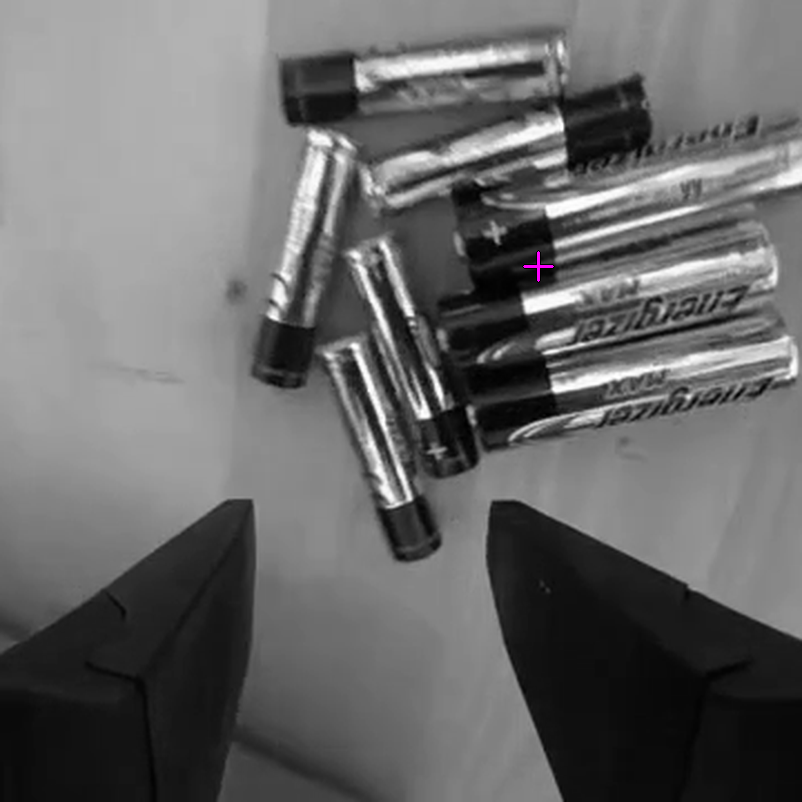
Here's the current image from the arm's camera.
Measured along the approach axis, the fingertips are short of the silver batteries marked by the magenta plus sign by 1.5 cm.
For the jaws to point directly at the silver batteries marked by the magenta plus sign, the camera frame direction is up.
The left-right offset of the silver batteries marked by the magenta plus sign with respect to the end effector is 2.3 cm right.
